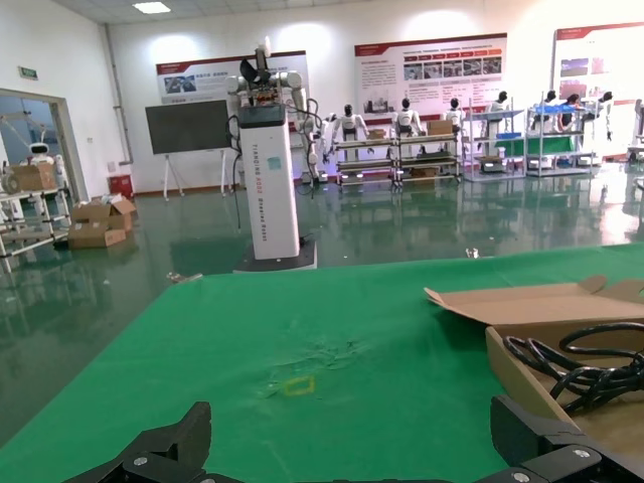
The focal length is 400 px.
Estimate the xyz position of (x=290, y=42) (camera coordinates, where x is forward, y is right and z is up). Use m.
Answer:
(6.434, -0.474, 3.224)

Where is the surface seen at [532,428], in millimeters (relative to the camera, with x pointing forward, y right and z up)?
(140, 77, -68)

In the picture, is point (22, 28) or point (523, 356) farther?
point (22, 28)

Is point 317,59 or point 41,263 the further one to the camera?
point 317,59

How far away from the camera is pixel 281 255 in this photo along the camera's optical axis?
2.949 meters

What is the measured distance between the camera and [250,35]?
6.442 metres

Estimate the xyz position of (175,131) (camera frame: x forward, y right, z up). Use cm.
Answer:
(658.7, -240.6, 181.3)

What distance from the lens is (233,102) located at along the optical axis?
2.582 m

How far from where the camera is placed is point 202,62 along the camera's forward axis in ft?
21.359

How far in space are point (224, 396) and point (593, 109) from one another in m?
7.306

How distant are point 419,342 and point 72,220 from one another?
520.7cm

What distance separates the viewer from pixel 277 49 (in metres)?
6.472

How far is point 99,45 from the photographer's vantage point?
6458 millimetres

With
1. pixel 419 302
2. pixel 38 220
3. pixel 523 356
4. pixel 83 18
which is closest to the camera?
pixel 523 356

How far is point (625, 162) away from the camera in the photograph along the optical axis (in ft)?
20.171

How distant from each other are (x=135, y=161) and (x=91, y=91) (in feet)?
4.234

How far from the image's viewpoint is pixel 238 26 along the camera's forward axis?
6417 millimetres

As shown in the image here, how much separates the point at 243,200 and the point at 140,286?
286.6cm

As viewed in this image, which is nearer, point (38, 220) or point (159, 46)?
point (38, 220)

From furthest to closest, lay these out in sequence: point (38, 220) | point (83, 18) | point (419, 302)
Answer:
point (83, 18) > point (38, 220) > point (419, 302)

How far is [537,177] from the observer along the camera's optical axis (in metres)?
5.601

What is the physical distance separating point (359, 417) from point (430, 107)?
6.853m

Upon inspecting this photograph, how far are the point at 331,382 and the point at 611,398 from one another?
0.306m
